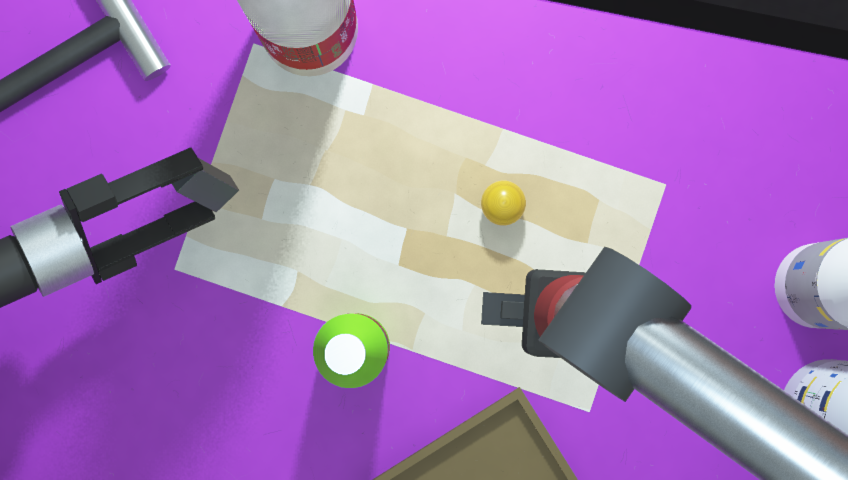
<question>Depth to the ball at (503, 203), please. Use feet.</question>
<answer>4.5</answer>
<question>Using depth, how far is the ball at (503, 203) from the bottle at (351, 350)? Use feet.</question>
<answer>0.9</answer>
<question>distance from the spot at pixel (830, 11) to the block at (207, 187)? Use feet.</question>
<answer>3.8</answer>
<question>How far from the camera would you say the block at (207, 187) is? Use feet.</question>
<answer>4.3</answer>
